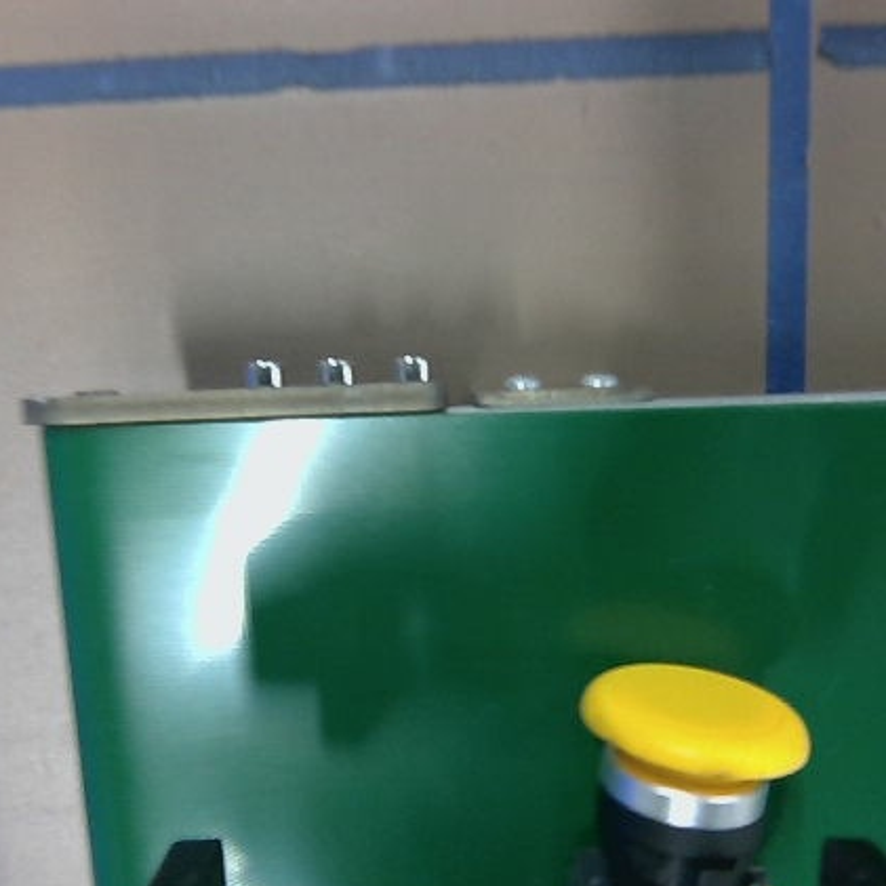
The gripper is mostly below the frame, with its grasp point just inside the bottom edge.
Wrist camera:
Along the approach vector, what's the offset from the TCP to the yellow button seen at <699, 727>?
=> 2.6 centimeters
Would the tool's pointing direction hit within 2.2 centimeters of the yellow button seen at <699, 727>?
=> no
